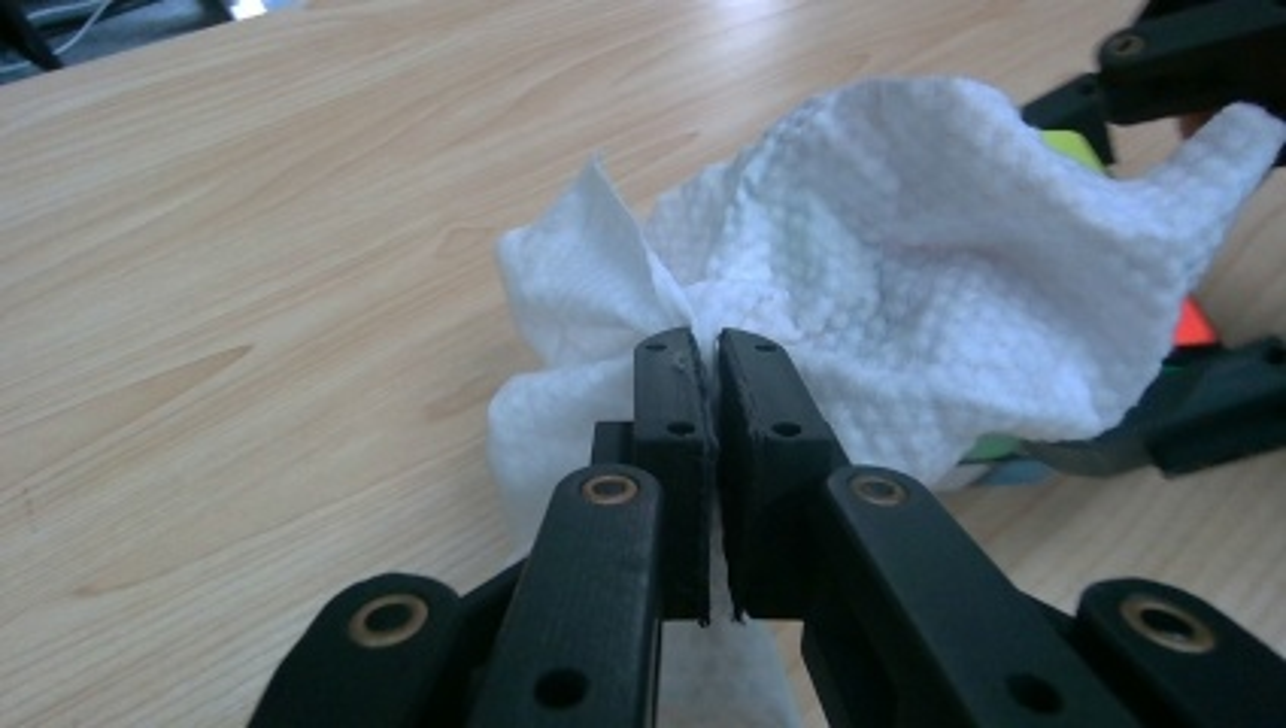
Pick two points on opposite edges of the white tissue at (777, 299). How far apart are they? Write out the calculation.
Physical size ≈ 11.9 cm
Edges: (526, 337), (1222, 233)
Apparent size = √((1222 − 526)² + (337 − 233)²) = 704 px
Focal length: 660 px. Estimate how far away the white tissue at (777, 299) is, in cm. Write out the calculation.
Distance from the camera = focal length × physical size / apparent size = 660 × 11.9 / 704 = 11.2 cm
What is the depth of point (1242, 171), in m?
0.091
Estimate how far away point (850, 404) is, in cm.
10.4
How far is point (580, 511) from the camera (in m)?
0.067
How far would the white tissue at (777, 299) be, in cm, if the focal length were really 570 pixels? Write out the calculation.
Distance from the camera = focal length × physical size / apparent size = 570 × 11.9 / 704 = 9.6 cm
